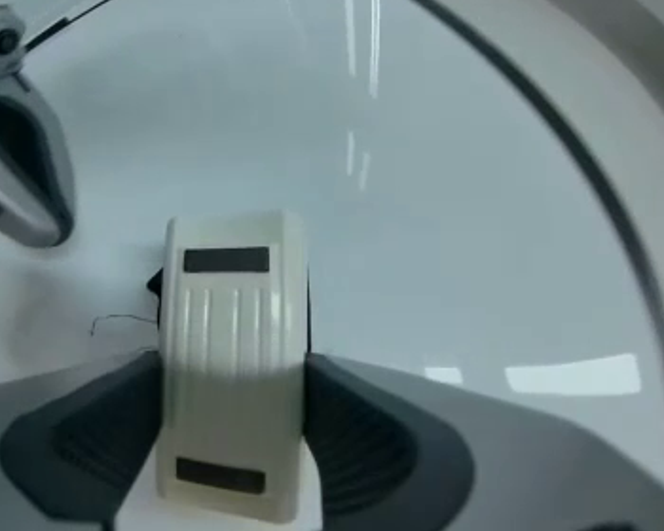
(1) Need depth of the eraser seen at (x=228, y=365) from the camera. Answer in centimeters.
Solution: The depth is 8.9 centimeters.
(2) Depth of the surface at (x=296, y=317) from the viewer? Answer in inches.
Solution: About 3.8 inches from the camera.
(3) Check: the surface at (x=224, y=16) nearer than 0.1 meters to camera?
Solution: no
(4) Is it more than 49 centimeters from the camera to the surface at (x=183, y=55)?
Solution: no
